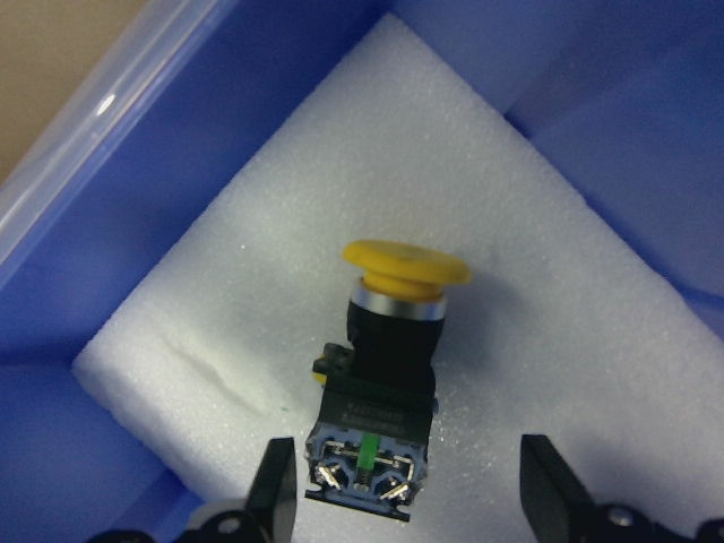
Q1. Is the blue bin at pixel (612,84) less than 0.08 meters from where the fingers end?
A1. No.

